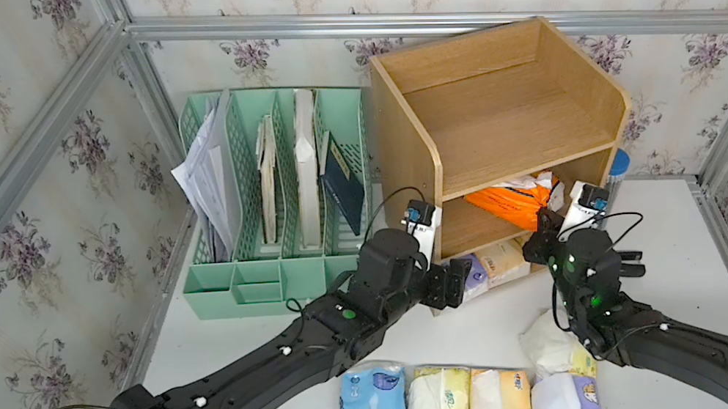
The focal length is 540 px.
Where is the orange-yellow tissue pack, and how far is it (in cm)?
(499, 402), 84.1 cm
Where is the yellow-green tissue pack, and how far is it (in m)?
(436, 396), 0.847 m
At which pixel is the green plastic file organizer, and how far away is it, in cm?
(267, 177), 97.2 cm
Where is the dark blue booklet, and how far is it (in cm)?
(342, 190), 104.1 cm
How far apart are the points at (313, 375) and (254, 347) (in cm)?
6.7
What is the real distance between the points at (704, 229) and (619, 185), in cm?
28.1
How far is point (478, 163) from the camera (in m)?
0.813
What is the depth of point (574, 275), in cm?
69.3
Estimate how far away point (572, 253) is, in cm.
67.4
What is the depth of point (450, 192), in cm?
76.4
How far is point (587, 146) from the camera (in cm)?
83.5
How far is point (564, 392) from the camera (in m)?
0.829
